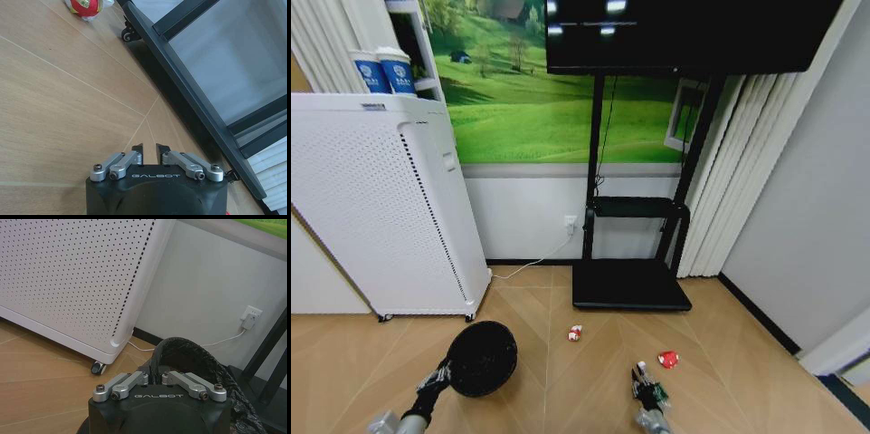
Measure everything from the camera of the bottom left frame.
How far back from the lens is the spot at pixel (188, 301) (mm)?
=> approximately 985 mm
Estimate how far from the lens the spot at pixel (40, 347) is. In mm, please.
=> approximately 653 mm
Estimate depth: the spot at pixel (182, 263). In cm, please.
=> approximately 93 cm
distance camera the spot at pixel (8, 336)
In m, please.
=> approximately 0.64 m
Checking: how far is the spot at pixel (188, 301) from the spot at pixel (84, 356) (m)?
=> approximately 0.62 m
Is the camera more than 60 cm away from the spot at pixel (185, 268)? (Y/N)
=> Y
